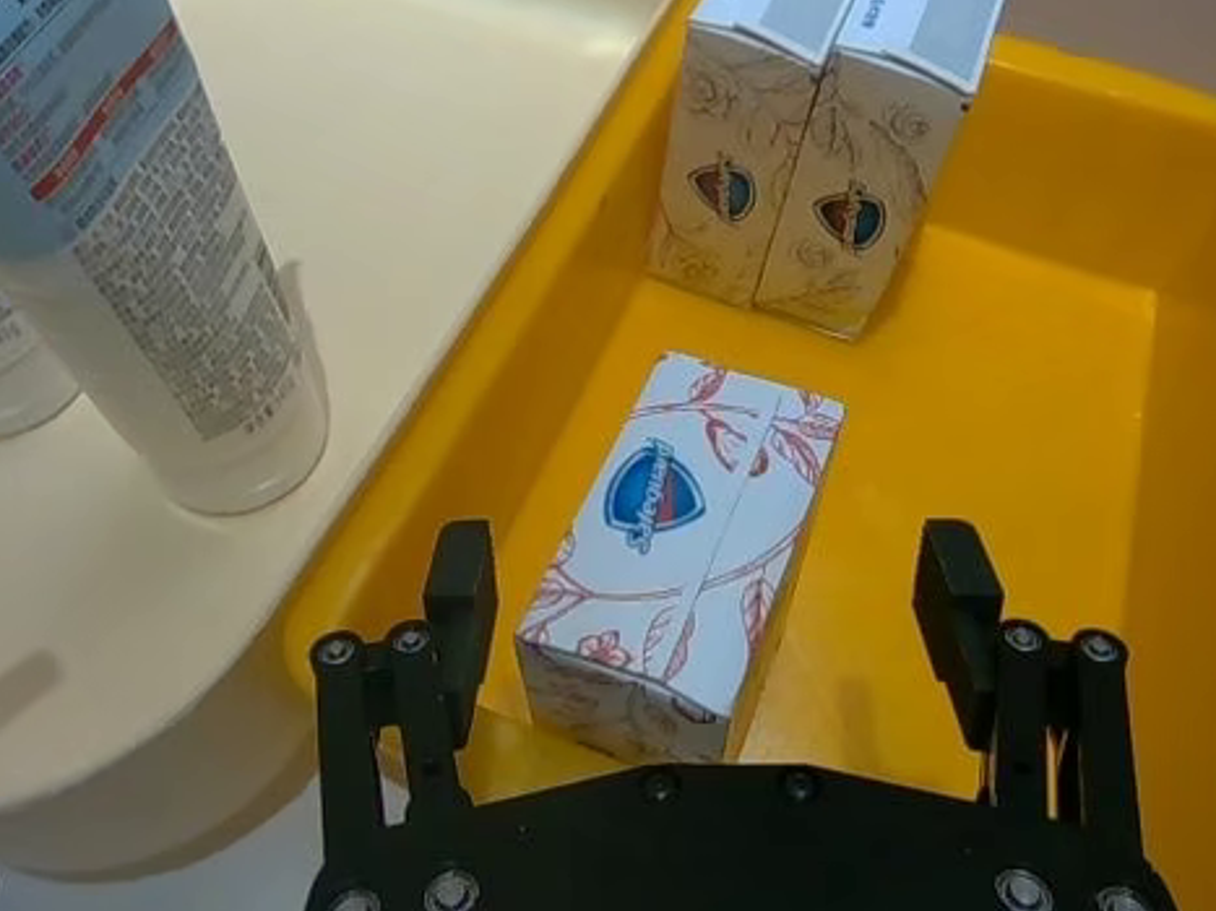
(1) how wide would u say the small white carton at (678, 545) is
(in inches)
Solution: Somewhere near 1.4 in.
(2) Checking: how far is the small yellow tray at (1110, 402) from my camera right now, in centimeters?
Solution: Around 30.9 cm.
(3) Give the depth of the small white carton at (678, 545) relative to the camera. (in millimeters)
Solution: Roughly 162 mm from the viewpoint.
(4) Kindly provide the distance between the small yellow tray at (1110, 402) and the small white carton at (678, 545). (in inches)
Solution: My estimate is 7.9 in.
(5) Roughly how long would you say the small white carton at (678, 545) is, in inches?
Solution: I'd say 2.7 in.
